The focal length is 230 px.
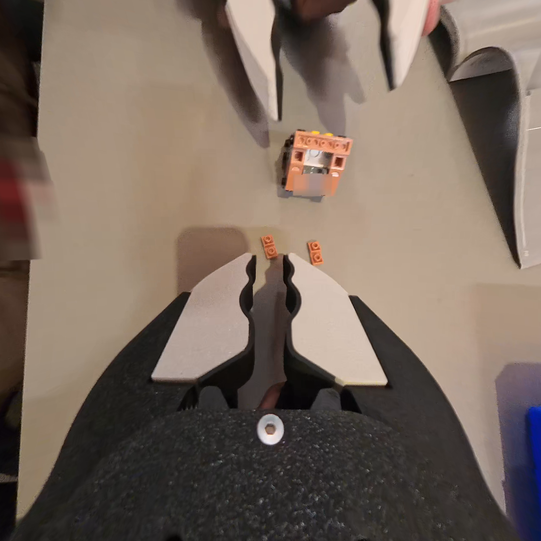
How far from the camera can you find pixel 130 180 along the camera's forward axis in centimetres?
15.9

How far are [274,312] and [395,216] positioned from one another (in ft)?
0.387

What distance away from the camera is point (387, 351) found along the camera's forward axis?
7.2 cm

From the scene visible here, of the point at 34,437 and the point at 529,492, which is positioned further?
the point at 529,492

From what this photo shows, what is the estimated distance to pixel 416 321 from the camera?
0.541ft

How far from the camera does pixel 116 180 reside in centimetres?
15.8

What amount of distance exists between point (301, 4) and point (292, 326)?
8.12 inches

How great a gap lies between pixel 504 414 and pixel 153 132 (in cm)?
32.3

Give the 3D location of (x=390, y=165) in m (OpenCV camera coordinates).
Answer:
(0.095, -0.083, 0.179)

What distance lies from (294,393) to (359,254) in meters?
0.107

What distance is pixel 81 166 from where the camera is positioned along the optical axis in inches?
6.17

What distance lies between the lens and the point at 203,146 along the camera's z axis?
0.548 feet

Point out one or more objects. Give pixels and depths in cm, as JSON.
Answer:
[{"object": "model", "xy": [316, 164], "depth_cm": 13.7}]

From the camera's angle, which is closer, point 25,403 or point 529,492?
point 25,403

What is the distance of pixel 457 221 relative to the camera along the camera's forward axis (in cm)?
17.8

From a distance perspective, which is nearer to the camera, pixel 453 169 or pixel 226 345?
pixel 226 345

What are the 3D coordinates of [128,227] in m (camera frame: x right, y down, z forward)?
(-0.097, -0.029, 0.155)

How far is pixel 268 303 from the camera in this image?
6.18 inches
